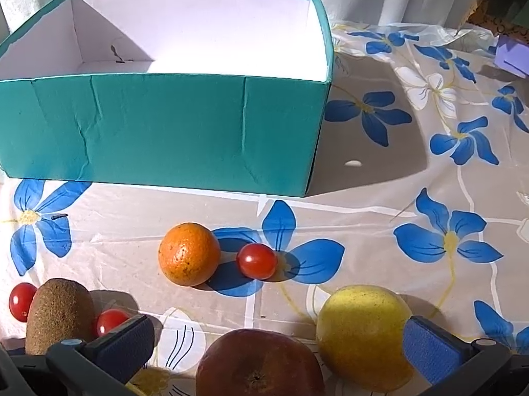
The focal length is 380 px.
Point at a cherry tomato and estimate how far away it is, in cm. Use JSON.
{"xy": [256, 261], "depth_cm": 25.3}
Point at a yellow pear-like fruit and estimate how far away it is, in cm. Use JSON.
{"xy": [361, 323], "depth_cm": 20.5}
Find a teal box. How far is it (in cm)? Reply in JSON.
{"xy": [194, 83], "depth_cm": 22.3}
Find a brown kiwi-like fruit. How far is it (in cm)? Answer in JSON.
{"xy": [60, 311], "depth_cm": 19.6}
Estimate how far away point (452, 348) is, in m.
0.093
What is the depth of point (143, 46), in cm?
40.1
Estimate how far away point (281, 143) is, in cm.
26.5
